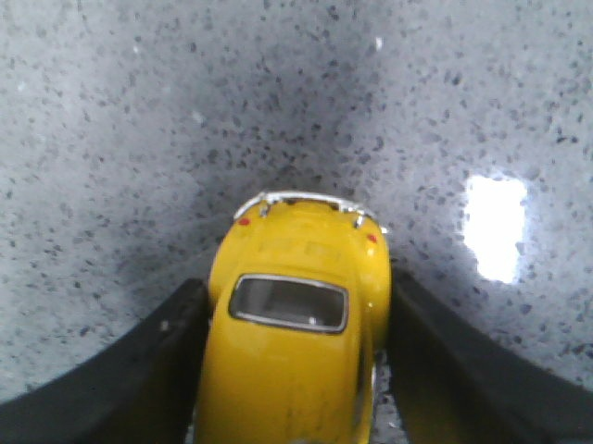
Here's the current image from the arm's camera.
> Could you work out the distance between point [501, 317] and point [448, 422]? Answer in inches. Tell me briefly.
Somewhere around 2.0 inches.
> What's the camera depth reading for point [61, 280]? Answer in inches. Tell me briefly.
5.6 inches from the camera.
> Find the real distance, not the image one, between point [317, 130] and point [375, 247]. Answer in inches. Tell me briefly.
Around 1.5 inches, point to point.
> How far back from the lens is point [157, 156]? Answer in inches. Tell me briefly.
5.2 inches from the camera.
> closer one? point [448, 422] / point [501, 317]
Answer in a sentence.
It's point [448, 422].
